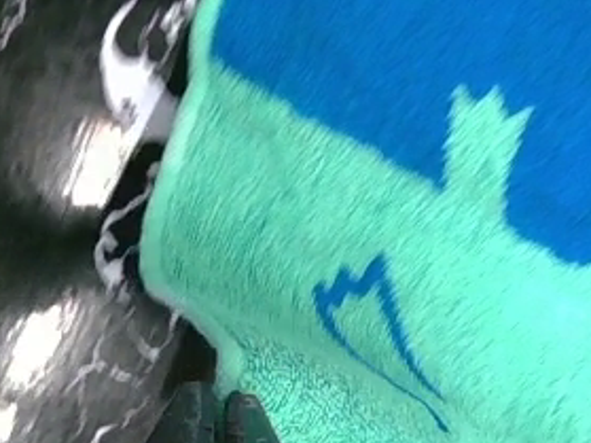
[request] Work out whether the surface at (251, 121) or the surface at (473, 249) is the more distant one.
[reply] The surface at (473, 249)
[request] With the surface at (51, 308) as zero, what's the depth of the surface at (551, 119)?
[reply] 0.046 metres
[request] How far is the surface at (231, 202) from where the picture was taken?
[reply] 0.216 metres
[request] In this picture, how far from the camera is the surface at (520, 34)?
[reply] 0.242 metres
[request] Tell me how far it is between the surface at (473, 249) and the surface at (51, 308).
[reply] 0.123 metres
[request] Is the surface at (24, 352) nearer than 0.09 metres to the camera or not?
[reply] No
